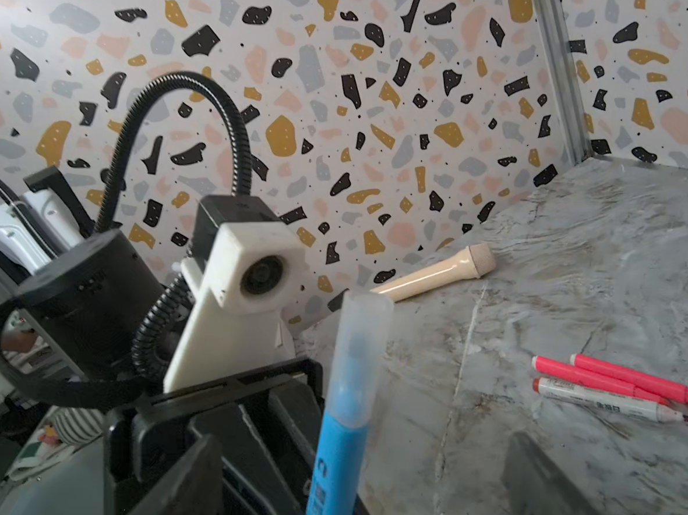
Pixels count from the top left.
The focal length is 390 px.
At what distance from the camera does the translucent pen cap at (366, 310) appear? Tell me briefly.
Approximately 112 millimetres.

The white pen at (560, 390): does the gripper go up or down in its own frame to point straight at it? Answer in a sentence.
Shift down.

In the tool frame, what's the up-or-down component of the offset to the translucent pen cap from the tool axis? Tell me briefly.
19 millimetres up in the wrist view.

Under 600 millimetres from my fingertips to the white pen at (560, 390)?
yes

